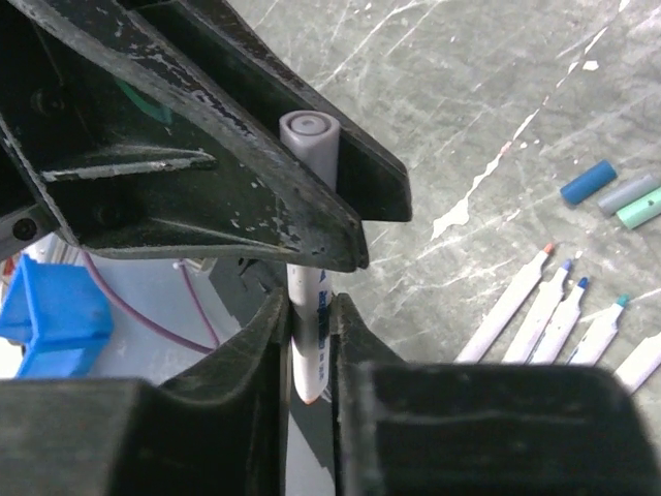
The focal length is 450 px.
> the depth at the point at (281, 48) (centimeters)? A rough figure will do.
48 cm
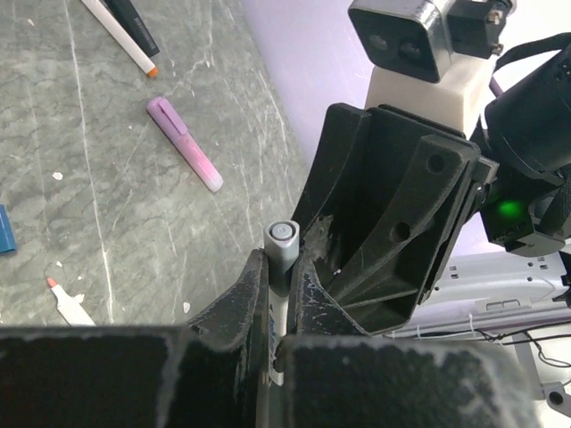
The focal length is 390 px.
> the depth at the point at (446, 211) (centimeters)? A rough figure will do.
17 cm
